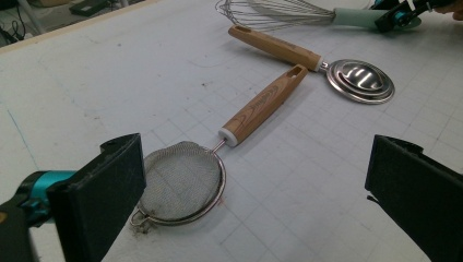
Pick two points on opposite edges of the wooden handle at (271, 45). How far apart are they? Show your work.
Physical size: about 12.1 cm
Endpoints: (230, 30), (320, 63)
Apparent size = sqrt((320 - 230)^2 + (63 - 30)^2) = 96 px
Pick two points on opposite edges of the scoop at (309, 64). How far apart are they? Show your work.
Physical size: about 17.3 cm
Endpoints: (249, 44), (393, 92)
Apparent size = sqrt((393 - 249)^2 + (92 - 44)^2) = 152 px
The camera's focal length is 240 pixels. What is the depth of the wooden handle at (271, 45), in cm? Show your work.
Distance = focal length * physical size / apparent size = 240 * 12.1 / 96 = 30.2 cm
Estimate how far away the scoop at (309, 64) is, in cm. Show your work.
Distance = focal length * physical size / apparent size = 240 * 17.3 / 152 = 27.3 cm
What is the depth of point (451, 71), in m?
0.277
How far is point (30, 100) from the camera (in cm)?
25.5
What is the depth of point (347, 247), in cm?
15.4
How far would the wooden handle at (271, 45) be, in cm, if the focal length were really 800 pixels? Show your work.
Distance = focal length * physical size / apparent size = 800 * 12.1 / 96 = 100.8 cm
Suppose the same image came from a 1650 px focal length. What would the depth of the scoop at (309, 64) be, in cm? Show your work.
Distance = focal length * physical size / apparent size = 1650 * 17.3 / 152 = 187.8 cm
